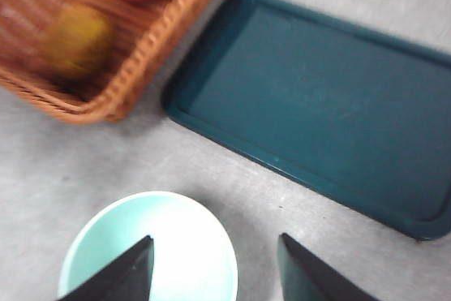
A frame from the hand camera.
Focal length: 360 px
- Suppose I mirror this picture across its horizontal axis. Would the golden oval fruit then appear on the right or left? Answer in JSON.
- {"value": "left"}
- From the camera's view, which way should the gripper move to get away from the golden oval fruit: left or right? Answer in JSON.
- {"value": "right"}
